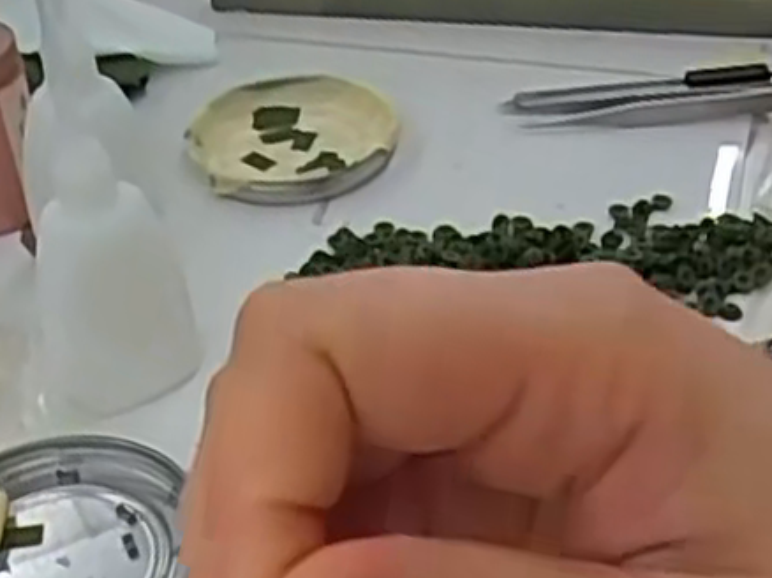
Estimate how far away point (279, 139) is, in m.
0.458
